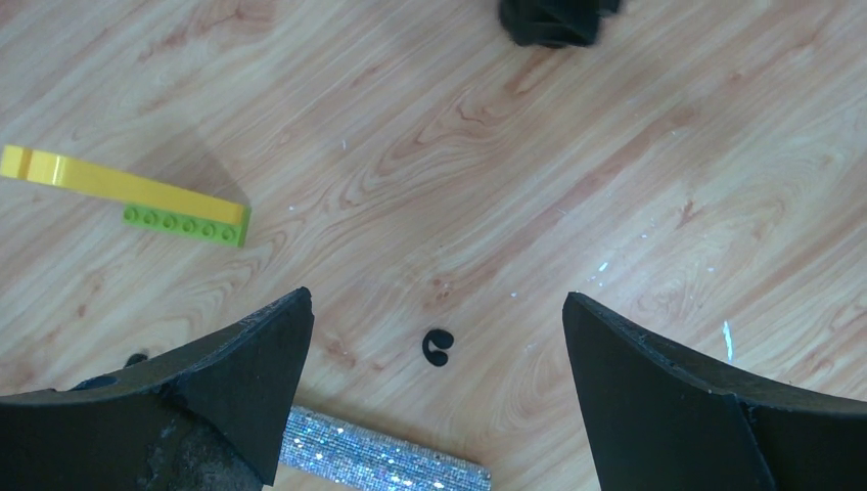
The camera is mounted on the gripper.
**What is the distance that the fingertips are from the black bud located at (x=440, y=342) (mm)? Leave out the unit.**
184

